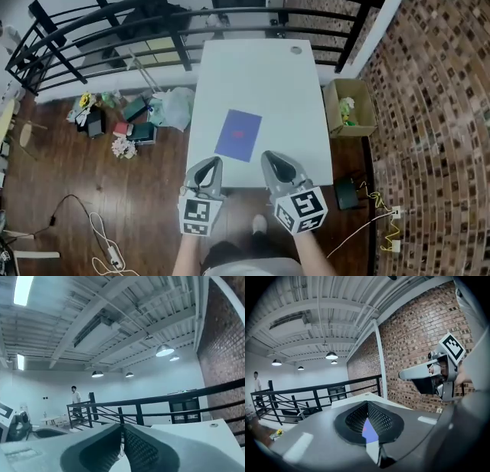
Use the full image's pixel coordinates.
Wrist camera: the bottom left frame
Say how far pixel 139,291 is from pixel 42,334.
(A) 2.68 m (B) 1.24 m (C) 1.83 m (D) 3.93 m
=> A
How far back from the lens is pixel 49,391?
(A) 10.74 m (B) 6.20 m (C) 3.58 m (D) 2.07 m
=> C
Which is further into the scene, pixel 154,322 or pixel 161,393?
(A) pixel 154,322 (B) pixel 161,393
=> B
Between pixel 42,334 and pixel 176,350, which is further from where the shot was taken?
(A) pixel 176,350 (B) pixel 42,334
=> A
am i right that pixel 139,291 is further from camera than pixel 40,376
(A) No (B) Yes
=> A
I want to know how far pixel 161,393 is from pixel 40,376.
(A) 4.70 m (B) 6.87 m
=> B
